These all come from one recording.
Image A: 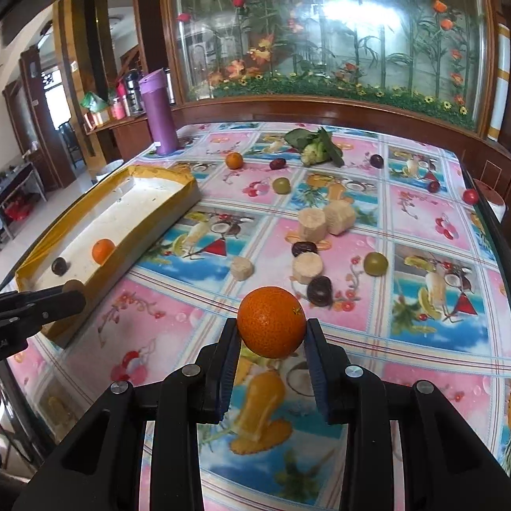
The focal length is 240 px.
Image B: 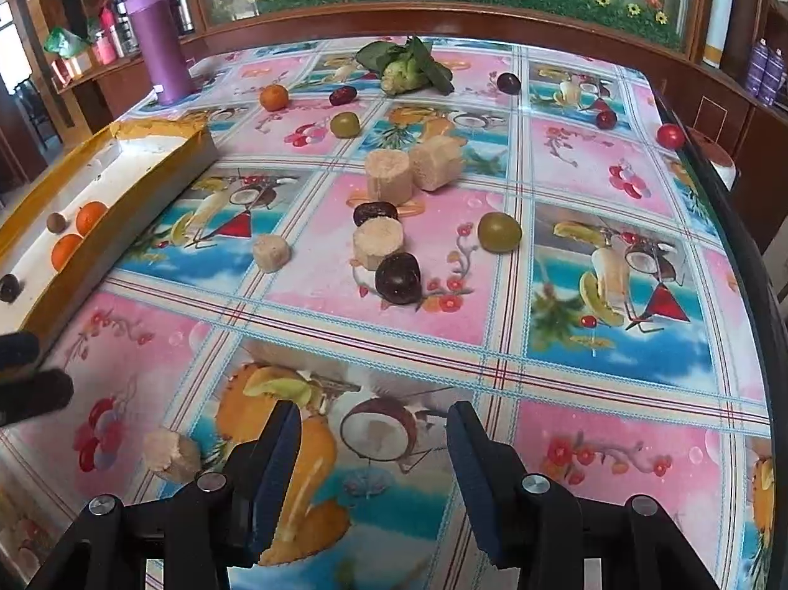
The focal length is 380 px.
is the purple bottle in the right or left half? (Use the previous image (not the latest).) left
